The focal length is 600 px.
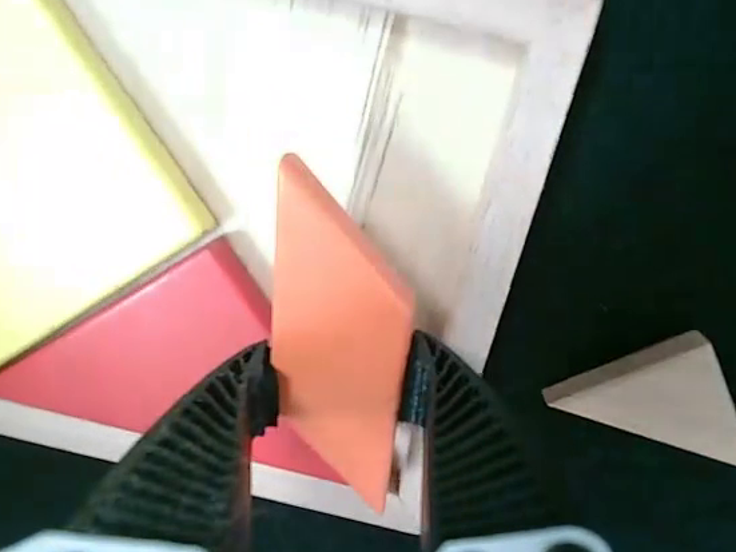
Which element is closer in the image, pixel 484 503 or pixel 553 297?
pixel 484 503

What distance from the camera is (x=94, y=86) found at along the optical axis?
0.376 feet

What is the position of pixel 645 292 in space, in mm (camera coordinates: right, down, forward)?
(58, 3, 127)

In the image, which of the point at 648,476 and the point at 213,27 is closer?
the point at 213,27

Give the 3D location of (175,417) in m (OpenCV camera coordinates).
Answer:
(-0.032, 0.023, 0.100)

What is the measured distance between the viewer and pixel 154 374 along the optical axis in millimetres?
134

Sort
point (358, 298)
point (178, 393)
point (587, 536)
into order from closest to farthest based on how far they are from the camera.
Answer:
point (587, 536)
point (358, 298)
point (178, 393)

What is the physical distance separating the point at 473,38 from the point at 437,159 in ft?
0.075

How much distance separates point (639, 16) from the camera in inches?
4.34

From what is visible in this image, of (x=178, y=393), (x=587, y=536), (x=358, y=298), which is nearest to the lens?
(x=587, y=536)

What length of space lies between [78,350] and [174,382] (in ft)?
0.071

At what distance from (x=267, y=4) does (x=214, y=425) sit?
7.6 cm

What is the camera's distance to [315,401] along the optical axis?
0.121m

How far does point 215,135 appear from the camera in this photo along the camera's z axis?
0.398 ft

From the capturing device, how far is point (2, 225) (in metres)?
0.124

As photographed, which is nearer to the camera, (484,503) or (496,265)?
(484,503)

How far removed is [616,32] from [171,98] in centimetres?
8.5

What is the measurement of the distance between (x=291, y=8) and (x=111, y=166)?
0.151 feet

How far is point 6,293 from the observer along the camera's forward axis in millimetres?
128

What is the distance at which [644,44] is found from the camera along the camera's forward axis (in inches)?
4.40

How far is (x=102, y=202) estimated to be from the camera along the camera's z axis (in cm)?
12.1

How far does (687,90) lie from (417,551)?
121 mm

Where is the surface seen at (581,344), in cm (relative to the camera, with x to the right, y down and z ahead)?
(4.6, 1.5, 13.2)
